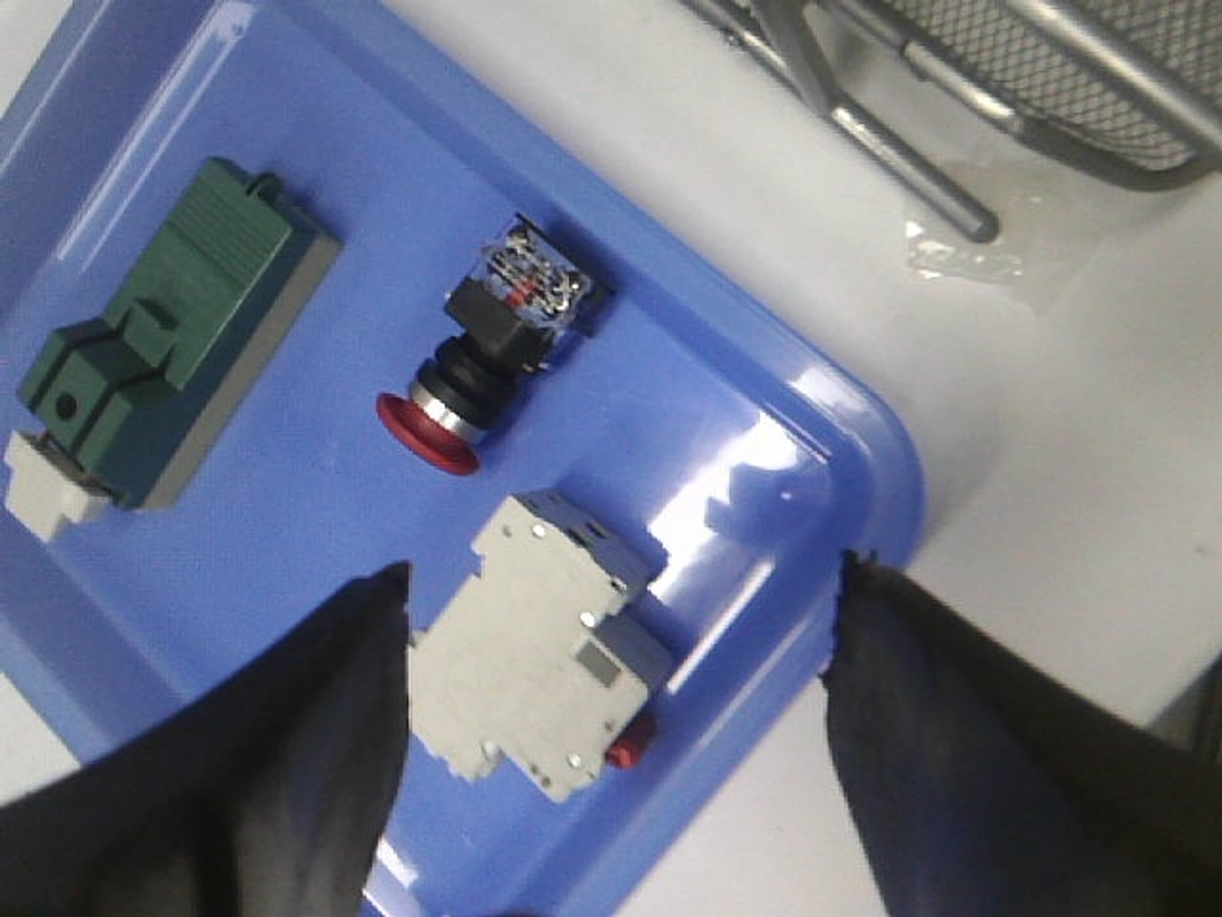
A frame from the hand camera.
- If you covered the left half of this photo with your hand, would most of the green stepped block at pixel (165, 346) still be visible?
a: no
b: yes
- a: no
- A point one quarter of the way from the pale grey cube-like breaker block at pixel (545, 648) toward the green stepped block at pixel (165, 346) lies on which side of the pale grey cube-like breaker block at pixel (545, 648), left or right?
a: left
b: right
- a: left
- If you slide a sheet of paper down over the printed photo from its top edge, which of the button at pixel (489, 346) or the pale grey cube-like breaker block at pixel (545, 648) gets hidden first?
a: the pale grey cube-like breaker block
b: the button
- b: the button
